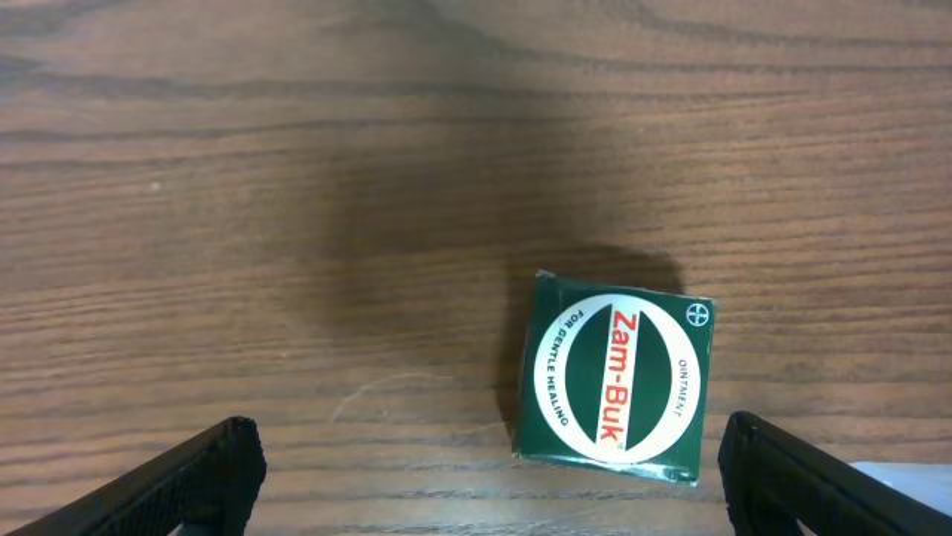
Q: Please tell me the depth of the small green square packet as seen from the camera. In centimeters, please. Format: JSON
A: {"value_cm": 16.3}
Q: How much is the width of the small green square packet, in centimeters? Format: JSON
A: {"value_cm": 6.1}
